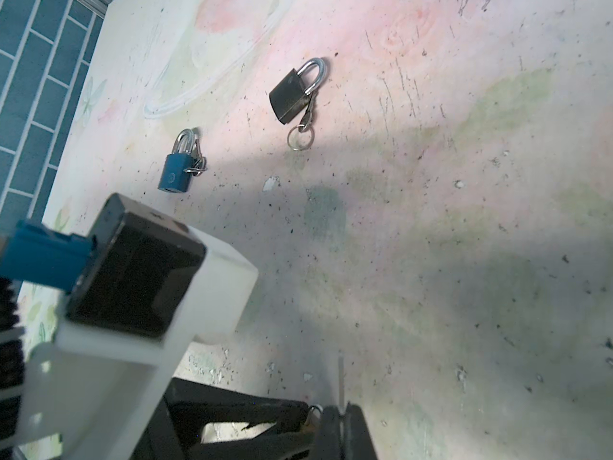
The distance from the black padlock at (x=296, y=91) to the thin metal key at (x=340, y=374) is 7 inches.
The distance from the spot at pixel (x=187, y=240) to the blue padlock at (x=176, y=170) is 10 inches.
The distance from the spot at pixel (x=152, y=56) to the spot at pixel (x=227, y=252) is 19 inches.
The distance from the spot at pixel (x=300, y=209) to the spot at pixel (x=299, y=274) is 2 inches.
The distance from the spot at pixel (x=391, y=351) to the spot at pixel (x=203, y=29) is 16 inches.
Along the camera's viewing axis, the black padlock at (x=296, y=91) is 10 inches out.
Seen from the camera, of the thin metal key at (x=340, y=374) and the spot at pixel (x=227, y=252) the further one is the thin metal key at (x=340, y=374).
